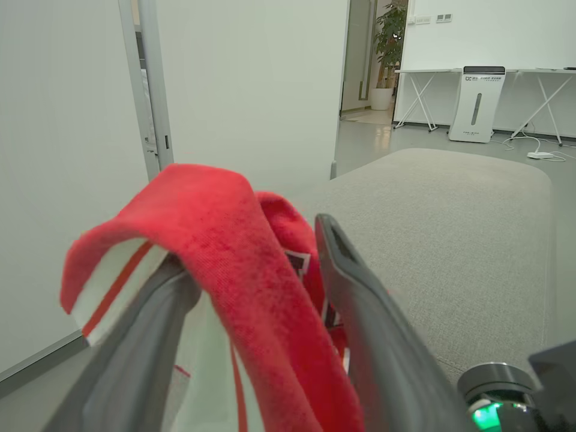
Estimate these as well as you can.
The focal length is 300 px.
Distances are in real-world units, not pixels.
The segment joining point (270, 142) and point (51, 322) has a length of 84 centimeters.
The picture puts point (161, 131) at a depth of 71 centimeters.
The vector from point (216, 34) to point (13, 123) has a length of 54 centimeters.
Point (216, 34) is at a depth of 77 centimeters.
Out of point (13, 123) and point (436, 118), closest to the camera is point (13, 123).
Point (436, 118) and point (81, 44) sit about 378 centimeters from each other.
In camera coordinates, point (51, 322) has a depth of 60 centimeters.
